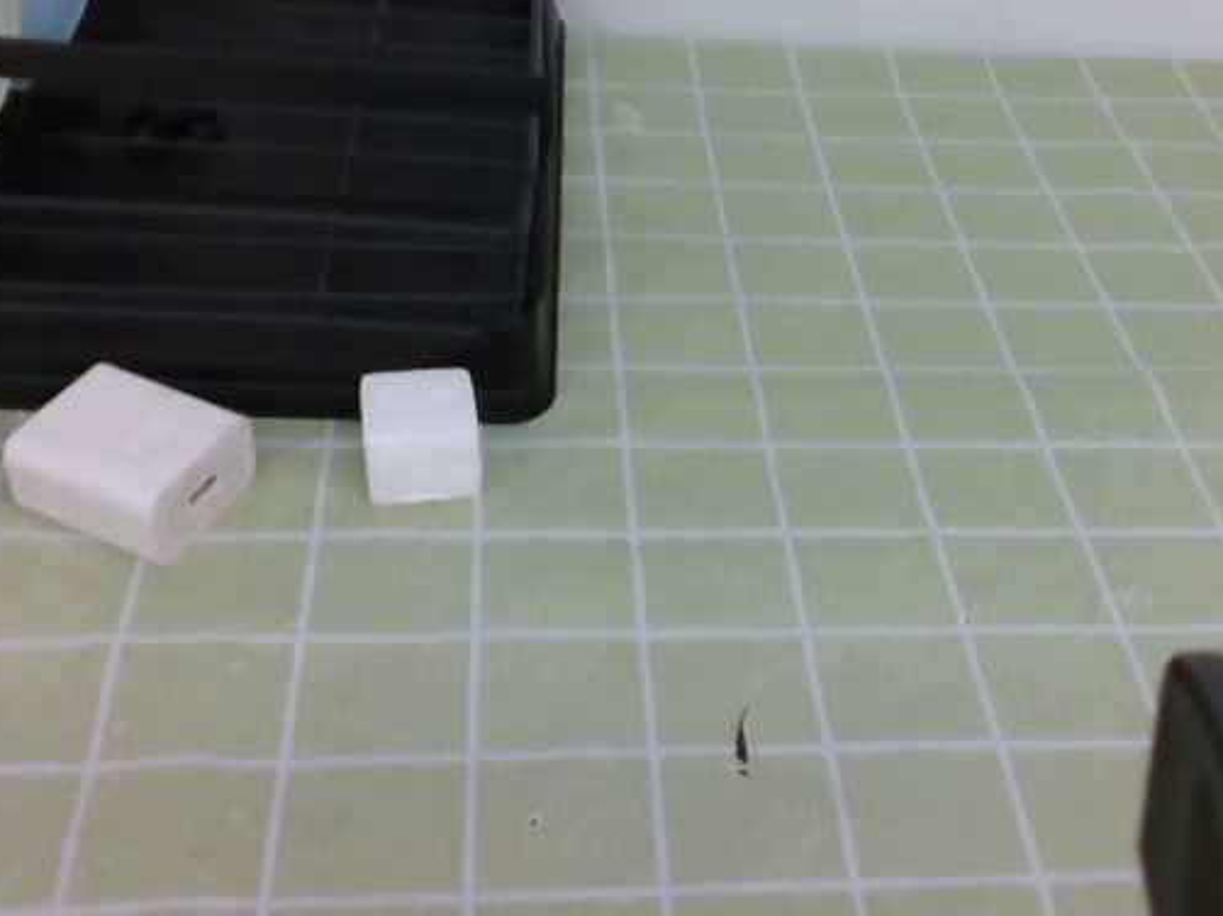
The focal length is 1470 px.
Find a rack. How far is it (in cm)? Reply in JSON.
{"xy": [276, 183], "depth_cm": 55.6}
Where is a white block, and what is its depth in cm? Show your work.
Location: (135, 464)
Edges: (31, 421), (229, 502)
Size in pixels = √((229 - 31)² + (502 - 421)²) = 214 px
Actual size ≈ 6.1 cm
Distance from the camera = focal length · actual size / size in pixels = 1470 · 6.1 / 214 = 41.9 cm
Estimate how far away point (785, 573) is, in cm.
45.8
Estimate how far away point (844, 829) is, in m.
0.39
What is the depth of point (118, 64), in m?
0.41
